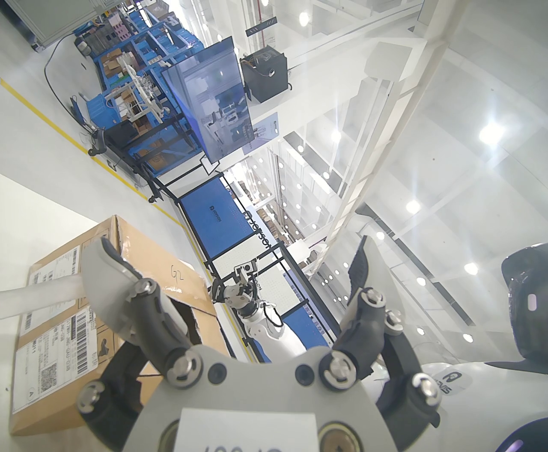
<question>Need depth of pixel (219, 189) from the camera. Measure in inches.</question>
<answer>153.6 inches</answer>
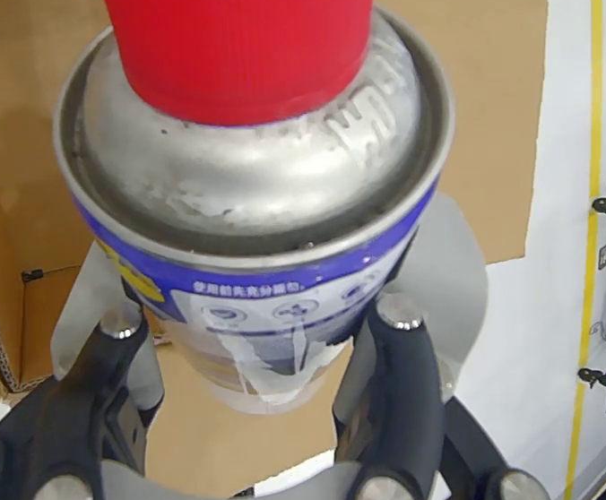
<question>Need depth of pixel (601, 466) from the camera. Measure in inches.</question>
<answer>128.0 inches</answer>
